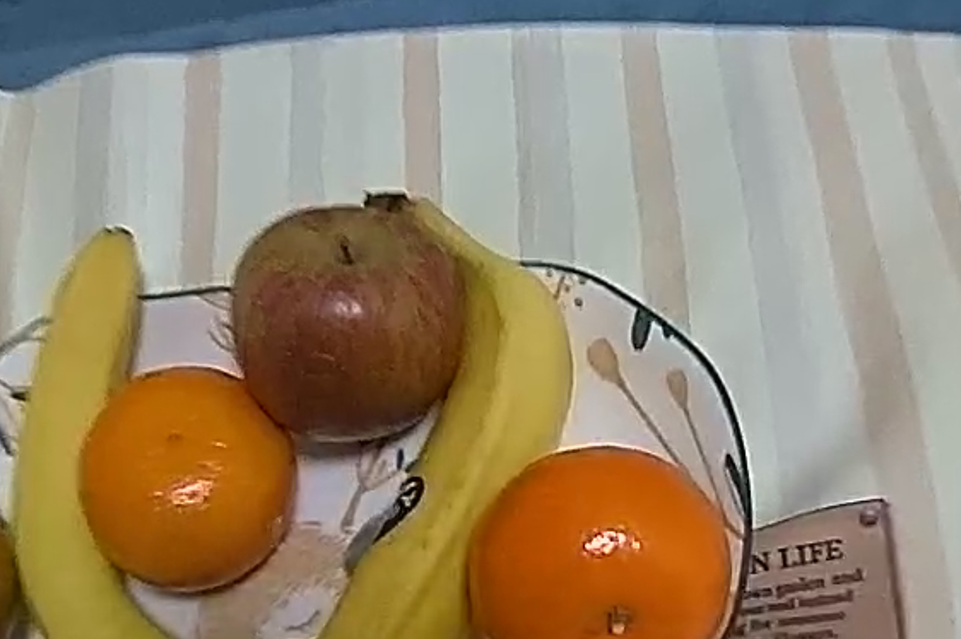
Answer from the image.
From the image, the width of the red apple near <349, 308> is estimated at 6 cm.
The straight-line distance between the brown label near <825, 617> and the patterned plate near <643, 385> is 8 cm.
